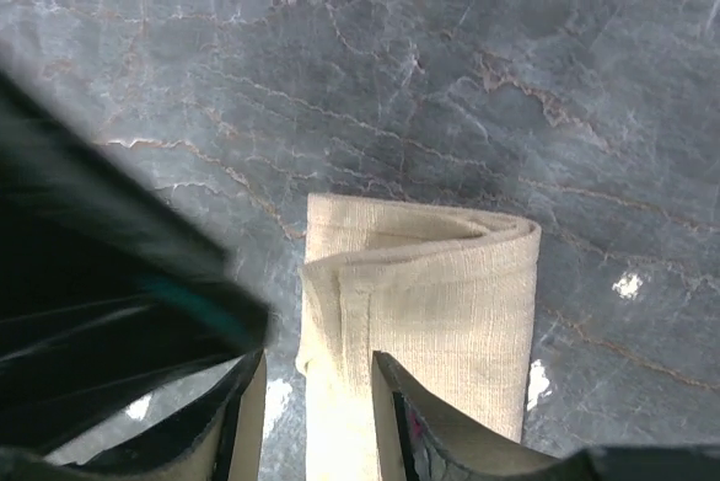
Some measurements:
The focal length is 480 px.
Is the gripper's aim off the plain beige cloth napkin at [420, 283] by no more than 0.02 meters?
No
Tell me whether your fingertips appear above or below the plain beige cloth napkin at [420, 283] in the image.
Below
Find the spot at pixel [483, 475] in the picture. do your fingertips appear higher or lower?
Higher
